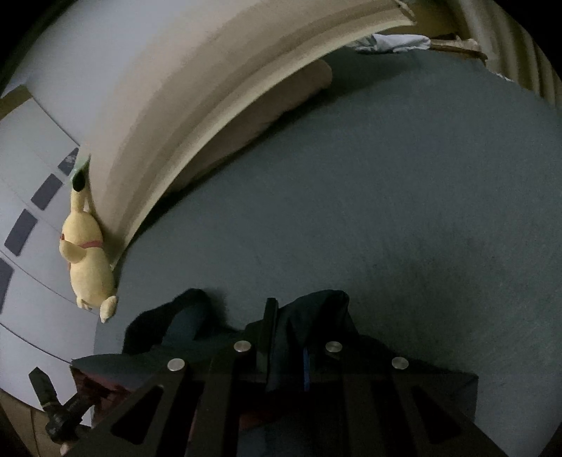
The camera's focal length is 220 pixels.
The distance between the camera and point (116, 211) comes out to 445 millimeters.
The camera is separated from point (404, 248) by 149 millimeters.
Point (320, 96) lies at roughly 387 millimeters from the camera.
Point (168, 166) is at a depth of 379 millimeters.
Point (230, 367) has a depth from the camera of 70 millimeters.
The distance between the camera and point (148, 301) comes out to 312 millimeters.
The estimated depth of point (441, 320) from the camera is 108 millimeters.
